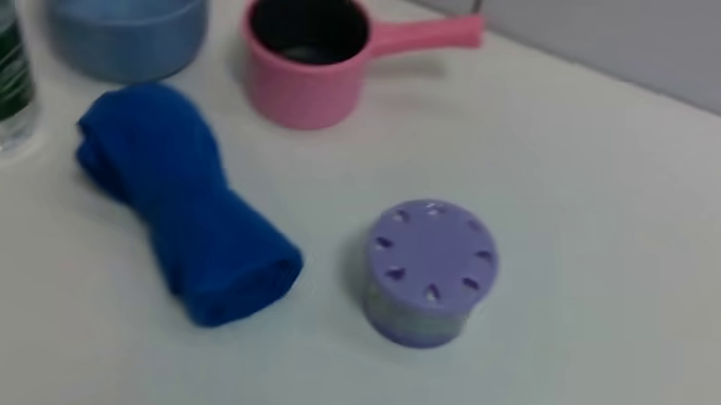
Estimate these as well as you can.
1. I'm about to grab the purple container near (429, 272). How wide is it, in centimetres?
6.8 centimetres
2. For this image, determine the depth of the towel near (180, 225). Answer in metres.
0.427 metres
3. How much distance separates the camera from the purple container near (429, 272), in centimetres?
42.1 centimetres
